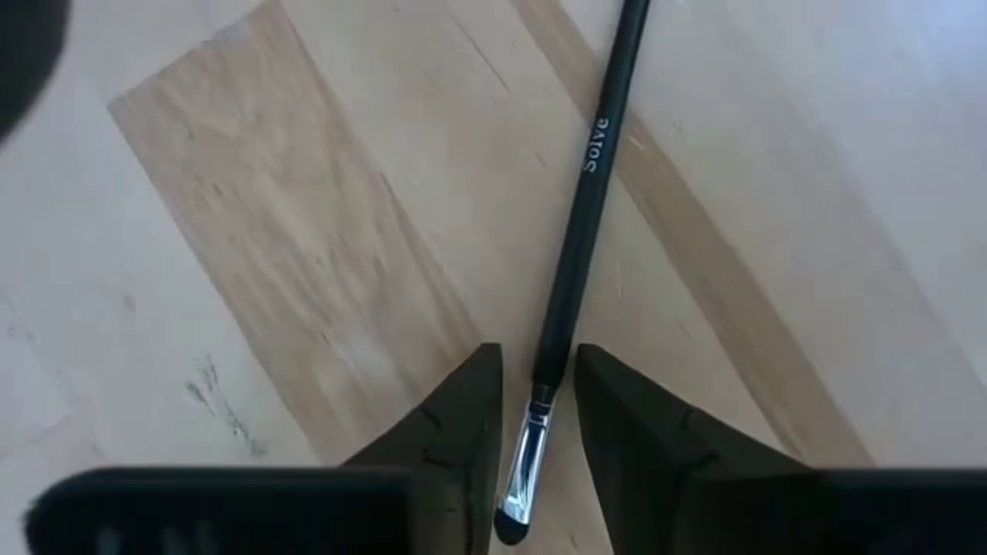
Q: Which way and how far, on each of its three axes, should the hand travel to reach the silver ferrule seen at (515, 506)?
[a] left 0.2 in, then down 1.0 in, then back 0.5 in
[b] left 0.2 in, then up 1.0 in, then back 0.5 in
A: a
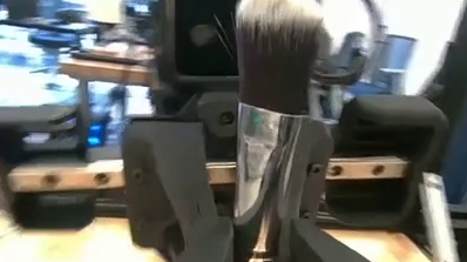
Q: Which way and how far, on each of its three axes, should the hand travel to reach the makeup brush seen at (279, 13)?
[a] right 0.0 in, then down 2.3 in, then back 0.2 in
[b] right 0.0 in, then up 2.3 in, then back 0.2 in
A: b
